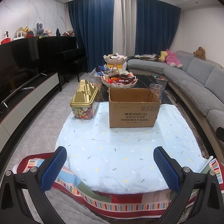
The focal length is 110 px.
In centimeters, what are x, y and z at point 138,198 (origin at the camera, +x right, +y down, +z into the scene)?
(11.5, 36.5, 33.2)

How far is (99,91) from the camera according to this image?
82.2 centimetres

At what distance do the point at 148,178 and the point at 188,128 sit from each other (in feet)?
1.338

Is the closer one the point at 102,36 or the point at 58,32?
the point at 58,32

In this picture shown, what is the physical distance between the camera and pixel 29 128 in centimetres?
104.4

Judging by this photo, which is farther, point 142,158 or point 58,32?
point 58,32

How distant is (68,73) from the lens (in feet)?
7.124

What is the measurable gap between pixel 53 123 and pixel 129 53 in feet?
8.189

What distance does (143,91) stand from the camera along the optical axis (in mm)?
559

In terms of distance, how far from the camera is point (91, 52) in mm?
2419

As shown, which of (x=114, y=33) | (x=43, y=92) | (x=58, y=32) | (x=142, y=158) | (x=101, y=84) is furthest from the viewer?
(x=114, y=33)

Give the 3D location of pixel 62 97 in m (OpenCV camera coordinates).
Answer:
(-0.836, -0.243, 1.634)

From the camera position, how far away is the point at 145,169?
34.4 centimetres

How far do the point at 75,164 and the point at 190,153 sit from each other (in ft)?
1.710

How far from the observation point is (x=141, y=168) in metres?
0.347

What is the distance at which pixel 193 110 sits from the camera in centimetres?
102.3

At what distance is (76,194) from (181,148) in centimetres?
47.7
